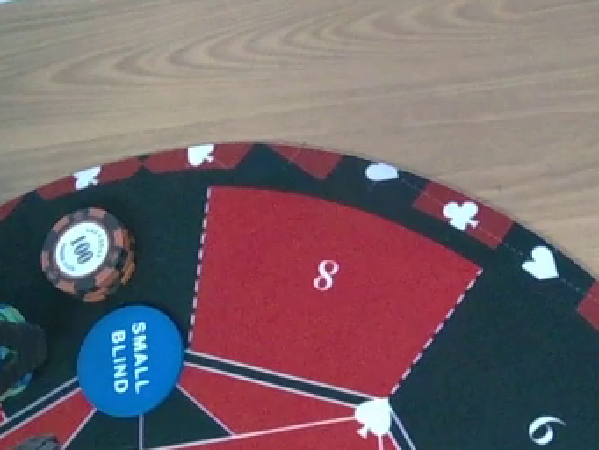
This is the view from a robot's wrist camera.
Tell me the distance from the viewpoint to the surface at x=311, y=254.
Along the camera's viewing axis, the surface at x=311, y=254 is 31 centimetres out.
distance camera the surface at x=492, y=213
Seen from the camera, the surface at x=492, y=213 lies at a depth of 29 centimetres.
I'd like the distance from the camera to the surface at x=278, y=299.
From where the picture was taken, the surface at x=278, y=299 is about 30 centimetres away.
